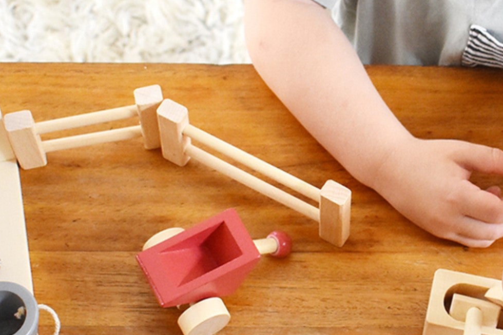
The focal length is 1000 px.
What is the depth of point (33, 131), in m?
0.666
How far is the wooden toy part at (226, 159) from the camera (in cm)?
65.3
